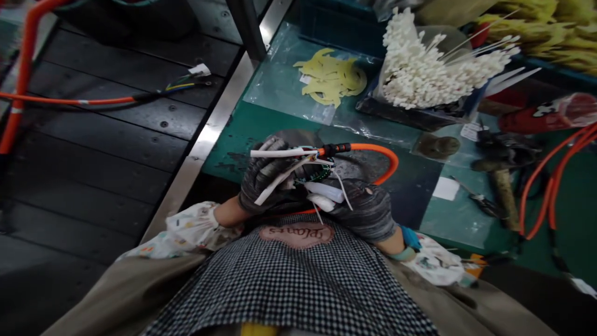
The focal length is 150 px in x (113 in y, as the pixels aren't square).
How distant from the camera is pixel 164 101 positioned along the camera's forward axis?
0.323m

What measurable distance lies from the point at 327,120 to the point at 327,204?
23.6cm

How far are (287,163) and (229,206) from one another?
161mm

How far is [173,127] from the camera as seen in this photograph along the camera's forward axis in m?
0.326

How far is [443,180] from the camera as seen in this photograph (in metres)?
0.333

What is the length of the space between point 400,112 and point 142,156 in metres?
0.572

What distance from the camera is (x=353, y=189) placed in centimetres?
19.5

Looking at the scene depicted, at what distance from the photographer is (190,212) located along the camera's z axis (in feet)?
0.869

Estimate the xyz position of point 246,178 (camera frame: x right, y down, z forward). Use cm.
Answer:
(-7.2, 1.9, 20.9)

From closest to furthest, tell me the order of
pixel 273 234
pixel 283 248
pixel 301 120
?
pixel 283 248 < pixel 273 234 < pixel 301 120

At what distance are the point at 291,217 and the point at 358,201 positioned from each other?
181 millimetres

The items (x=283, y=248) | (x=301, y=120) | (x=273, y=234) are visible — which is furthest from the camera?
(x=301, y=120)

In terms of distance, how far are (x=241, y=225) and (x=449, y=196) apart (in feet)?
1.536

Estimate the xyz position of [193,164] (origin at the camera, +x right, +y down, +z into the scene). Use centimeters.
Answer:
(-22.8, -1.3, 32.5)

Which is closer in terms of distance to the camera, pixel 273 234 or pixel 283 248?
pixel 283 248

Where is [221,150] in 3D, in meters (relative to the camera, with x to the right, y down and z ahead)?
(-0.166, -0.054, 0.323)

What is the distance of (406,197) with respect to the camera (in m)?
0.332

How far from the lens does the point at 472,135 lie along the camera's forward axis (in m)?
0.339

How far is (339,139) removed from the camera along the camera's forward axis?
0.329m

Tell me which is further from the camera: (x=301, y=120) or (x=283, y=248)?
(x=301, y=120)

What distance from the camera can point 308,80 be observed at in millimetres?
325

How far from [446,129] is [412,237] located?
1.071ft

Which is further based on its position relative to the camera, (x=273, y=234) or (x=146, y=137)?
(x=146, y=137)
